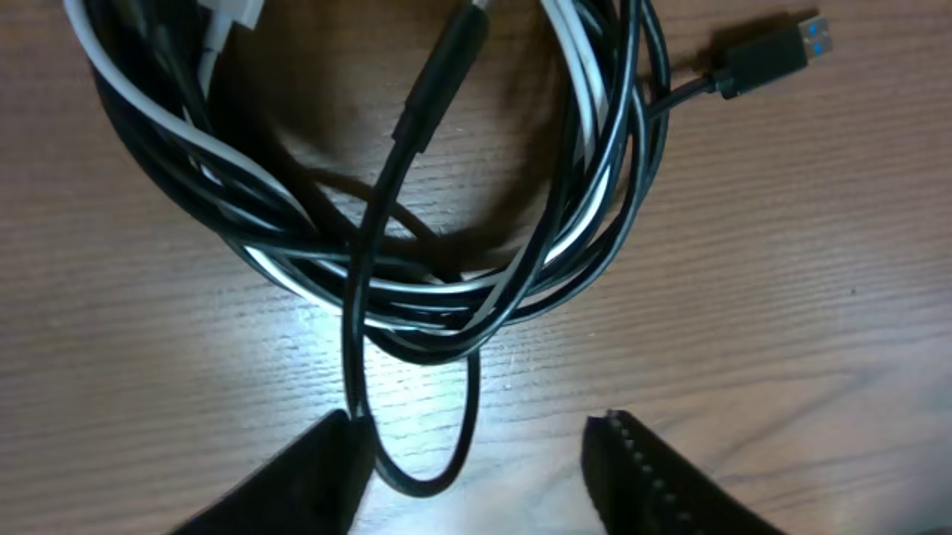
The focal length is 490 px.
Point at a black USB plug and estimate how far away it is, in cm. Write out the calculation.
Location: (778, 52)
Opposite edges: (765, 36), (780, 76)
Size in pixels = sqrt((780 - 765)**2 + (76 - 36)**2) = 43 px
Actual size ~ 1.3 cm
Depth = focal length * actual size / size in pixels = 490 * 1.3 / 43 = 14.8 cm
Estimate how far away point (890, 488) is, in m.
0.29
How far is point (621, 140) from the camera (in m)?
0.12
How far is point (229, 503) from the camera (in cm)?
6.1
